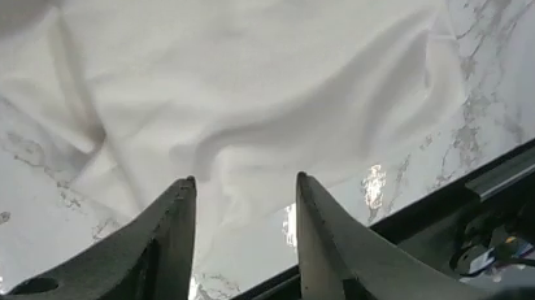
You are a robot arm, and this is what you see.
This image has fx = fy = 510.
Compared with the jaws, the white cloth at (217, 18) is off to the left.
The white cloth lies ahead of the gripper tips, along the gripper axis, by 4.0 inches.
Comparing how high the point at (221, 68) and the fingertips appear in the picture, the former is higher.
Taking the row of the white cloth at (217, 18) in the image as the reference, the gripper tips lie below it.
